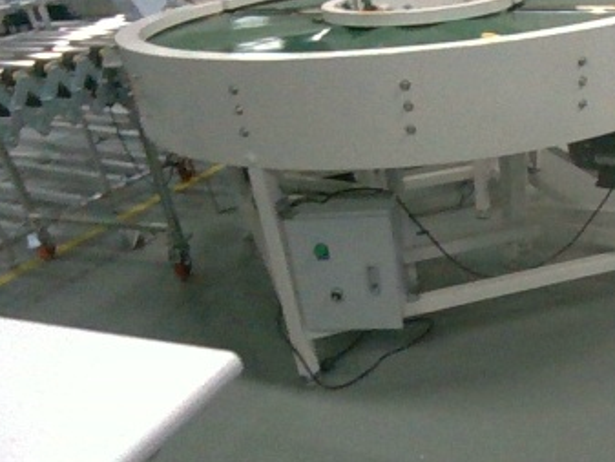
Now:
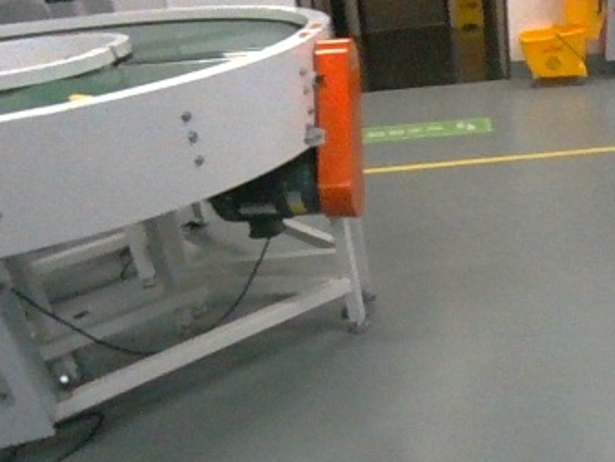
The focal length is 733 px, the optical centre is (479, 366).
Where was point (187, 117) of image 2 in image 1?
[582, 62]
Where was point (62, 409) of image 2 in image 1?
[410, 309]
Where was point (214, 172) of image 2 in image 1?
[591, 118]
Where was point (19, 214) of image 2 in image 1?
[429, 131]
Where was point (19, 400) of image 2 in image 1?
[383, 293]
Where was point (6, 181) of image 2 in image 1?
[426, 102]
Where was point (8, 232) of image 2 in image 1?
[417, 146]
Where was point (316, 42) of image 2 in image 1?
out of view
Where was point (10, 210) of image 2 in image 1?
[422, 127]
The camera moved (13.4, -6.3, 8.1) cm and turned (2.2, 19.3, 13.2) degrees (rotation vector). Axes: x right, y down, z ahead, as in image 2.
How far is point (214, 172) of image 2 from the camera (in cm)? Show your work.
Same point in image 1: (591, 118)
Lens distortion: small
Without the rotation = (591, 118) rotated by (-2.2, -19.3, -13.2) degrees = (287, 154)
Disparity in x = 287 - 214 = 73 px
Pixels from centre = 287 - 479 = -192 px
Depth = (focal length * move right - pixels from centre * move ahead) / disparity = (733 * 13.4 - (-192) * 8.1) / 73 = (9822.2 - (-1555.2)) / 73 = 11377.4 / 73 = 155.9 cm
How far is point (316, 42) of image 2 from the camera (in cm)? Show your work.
Same point in image 1: out of view, so can't triangulate
Depth by eye ≈ 182.1 cm
